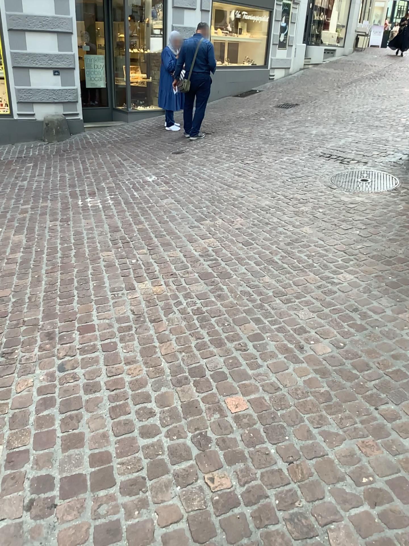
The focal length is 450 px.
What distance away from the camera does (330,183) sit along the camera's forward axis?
491cm

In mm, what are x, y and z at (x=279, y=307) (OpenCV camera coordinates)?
(458, 243, 2758)

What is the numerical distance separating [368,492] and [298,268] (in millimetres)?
1793

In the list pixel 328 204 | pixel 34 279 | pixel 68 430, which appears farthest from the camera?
pixel 328 204

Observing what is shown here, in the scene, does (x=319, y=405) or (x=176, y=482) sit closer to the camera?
(x=176, y=482)

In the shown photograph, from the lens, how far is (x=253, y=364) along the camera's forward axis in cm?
226

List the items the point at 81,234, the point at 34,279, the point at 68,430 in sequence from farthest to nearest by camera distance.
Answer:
1. the point at 81,234
2. the point at 34,279
3. the point at 68,430

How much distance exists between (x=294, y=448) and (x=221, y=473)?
308 mm

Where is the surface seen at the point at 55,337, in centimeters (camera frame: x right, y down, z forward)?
(-83, 39, 256)

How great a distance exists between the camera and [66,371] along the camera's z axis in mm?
2277

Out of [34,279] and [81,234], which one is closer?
[34,279]

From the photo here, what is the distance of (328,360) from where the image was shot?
2281 mm

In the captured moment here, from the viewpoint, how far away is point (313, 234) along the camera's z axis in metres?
3.75

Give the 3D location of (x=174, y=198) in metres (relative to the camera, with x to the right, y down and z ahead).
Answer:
(-0.30, -0.71, 4.73)

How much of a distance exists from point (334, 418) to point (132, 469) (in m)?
0.86

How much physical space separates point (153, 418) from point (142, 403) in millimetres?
109

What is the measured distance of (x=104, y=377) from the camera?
7.28 ft

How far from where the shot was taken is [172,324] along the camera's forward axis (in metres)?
2.62

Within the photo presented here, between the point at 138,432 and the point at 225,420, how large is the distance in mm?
371

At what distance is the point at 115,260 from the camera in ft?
11.3

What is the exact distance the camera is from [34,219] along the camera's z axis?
14.5 feet

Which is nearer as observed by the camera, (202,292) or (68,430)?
(68,430)

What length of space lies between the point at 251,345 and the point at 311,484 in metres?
0.87
